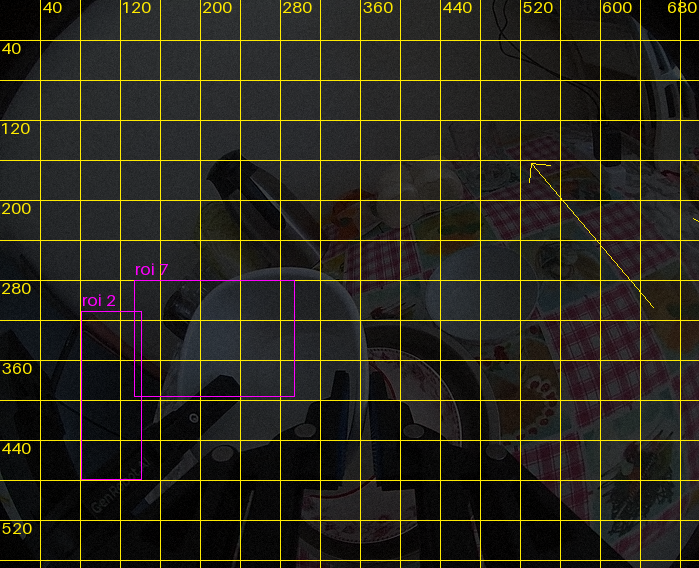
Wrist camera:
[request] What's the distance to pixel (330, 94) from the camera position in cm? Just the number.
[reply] 42.2
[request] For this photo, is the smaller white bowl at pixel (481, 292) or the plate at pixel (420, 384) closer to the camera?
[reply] plate
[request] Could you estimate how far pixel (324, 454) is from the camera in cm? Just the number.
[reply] 7.1
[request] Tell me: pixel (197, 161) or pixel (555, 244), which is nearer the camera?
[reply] pixel (555, 244)
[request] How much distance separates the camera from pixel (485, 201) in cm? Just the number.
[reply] 36.8
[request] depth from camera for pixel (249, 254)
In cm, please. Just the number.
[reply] 55.3
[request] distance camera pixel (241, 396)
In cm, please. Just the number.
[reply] 15.3
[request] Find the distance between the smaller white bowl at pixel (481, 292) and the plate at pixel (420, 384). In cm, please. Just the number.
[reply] 11.8
